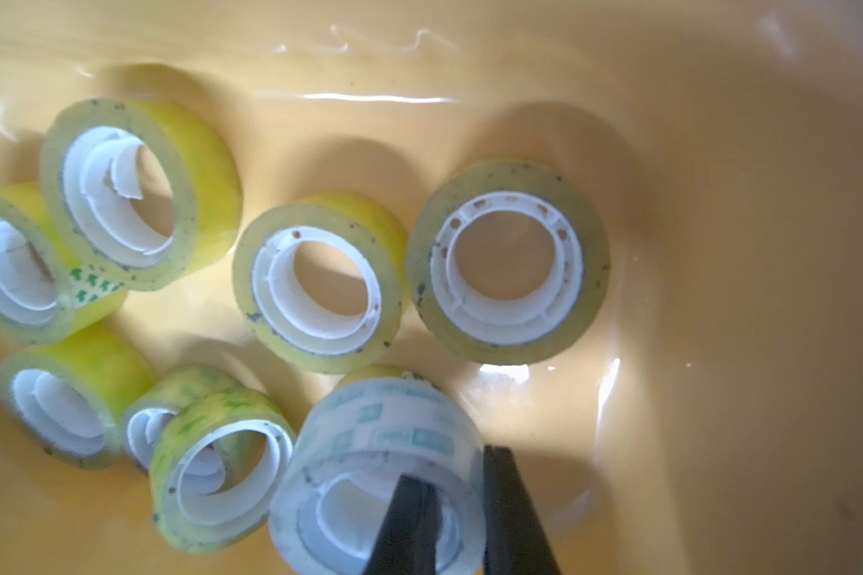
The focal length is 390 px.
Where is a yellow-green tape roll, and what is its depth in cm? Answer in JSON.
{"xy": [326, 342], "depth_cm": 10.4}
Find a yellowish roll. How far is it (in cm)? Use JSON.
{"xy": [90, 394], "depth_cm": 12.5}
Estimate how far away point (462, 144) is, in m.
0.098
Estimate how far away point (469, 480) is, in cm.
7.9
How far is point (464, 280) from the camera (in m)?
0.103
